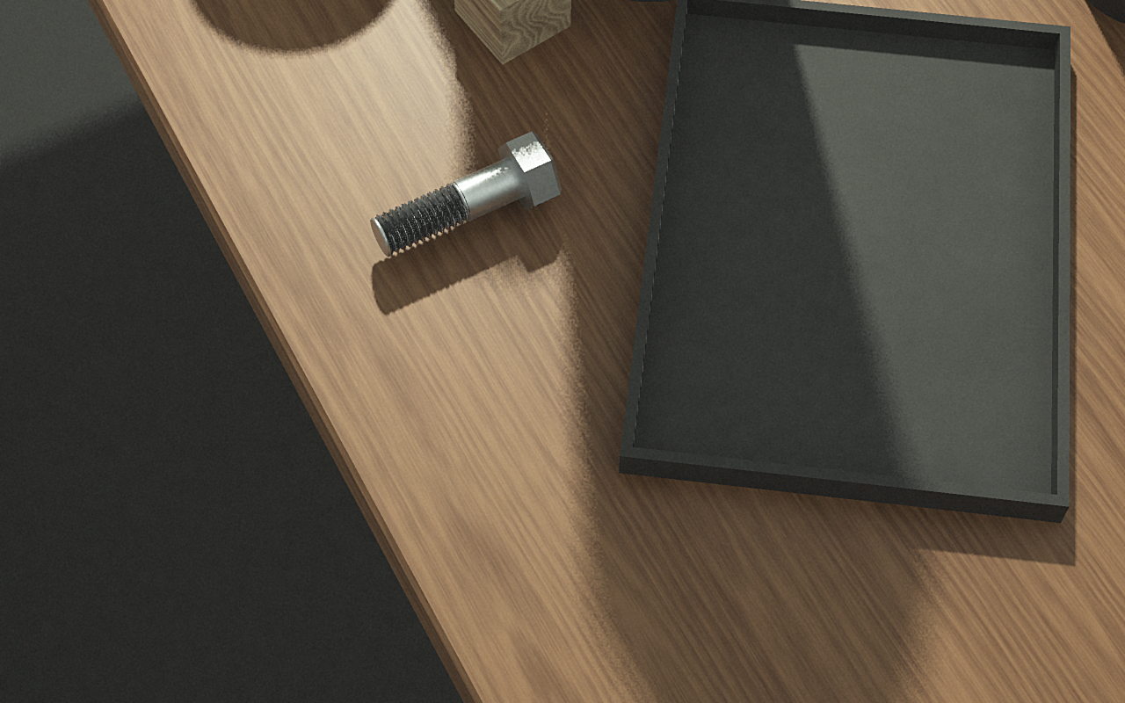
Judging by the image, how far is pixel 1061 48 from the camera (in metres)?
0.757

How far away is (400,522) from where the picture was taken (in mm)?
675

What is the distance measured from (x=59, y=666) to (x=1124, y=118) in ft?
3.162

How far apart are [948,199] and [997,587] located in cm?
15.2

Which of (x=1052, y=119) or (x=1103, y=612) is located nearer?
(x=1103, y=612)

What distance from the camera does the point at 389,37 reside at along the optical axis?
2.549 feet

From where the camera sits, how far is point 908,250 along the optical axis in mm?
725

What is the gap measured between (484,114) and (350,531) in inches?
31.39

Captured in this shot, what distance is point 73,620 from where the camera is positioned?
1477 mm

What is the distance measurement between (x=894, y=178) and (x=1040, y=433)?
114 millimetres

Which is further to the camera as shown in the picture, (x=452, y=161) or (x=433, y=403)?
(x=452, y=161)

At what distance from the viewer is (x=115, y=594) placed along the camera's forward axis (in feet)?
4.880

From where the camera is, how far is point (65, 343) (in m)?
1.593

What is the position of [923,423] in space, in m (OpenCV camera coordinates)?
(0.124, 0.025, 0.690)

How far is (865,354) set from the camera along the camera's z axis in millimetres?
703

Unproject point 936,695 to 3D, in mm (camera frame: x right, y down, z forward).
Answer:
(120, 111, 645)
